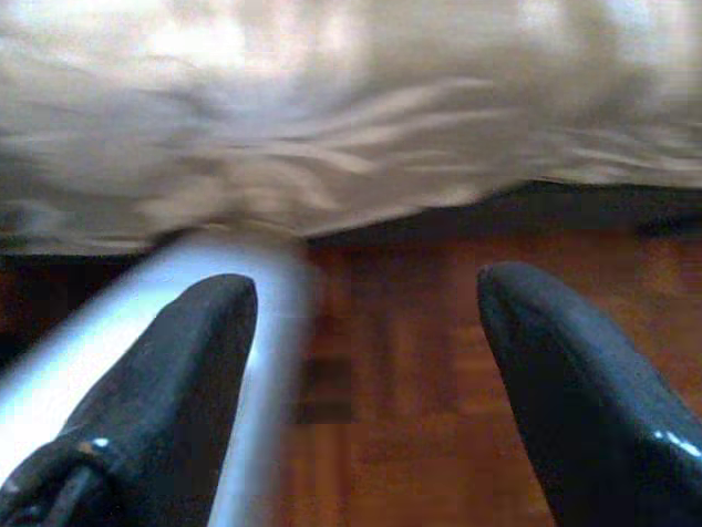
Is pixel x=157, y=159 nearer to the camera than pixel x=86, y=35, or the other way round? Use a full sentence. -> Weighing pixel x=86, y=35 against pixel x=157, y=159 for camera distance, the nearer is pixel x=86, y=35.
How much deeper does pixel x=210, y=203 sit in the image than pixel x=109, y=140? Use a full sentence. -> From the camera, pixel x=210, y=203 is more distant than pixel x=109, y=140 by 6.3 cm.
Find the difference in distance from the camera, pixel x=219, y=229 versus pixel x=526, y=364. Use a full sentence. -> Relative to pixel x=526, y=364, pixel x=219, y=229 is further back by 18.1 cm.
